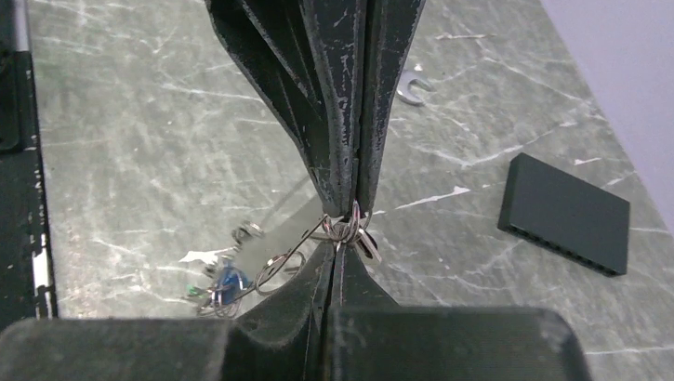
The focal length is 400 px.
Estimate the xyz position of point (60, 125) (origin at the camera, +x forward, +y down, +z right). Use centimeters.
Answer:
(41.2, -6.4, -27.5)

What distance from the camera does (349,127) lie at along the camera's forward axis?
113 mm

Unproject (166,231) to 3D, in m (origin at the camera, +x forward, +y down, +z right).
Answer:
(0.393, 0.040, -0.163)

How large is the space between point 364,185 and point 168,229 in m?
0.318

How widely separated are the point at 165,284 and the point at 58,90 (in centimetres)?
23.5

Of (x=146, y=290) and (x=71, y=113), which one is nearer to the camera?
(x=146, y=290)

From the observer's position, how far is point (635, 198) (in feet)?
1.744

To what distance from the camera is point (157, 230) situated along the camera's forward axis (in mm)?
391

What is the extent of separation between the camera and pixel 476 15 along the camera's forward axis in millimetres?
602

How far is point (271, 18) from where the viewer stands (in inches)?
4.59

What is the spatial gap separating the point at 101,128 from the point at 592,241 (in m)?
0.556

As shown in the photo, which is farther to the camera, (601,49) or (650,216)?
(601,49)

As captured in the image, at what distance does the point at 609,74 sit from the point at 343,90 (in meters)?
0.623

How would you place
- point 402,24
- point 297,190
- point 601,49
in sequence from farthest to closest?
point 601,49 → point 297,190 → point 402,24

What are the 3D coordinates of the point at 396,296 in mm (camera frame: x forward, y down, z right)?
(413, 110, 62)

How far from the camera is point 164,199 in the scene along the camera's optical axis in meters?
0.404

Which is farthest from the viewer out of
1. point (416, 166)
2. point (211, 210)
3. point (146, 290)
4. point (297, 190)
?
point (416, 166)

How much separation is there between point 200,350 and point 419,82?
53.0cm

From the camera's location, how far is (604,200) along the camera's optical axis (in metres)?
0.486

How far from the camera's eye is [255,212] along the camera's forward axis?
41.7cm

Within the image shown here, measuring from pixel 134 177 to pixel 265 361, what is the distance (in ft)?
1.347

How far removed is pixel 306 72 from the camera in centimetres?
11.8

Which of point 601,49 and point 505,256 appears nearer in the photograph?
point 505,256
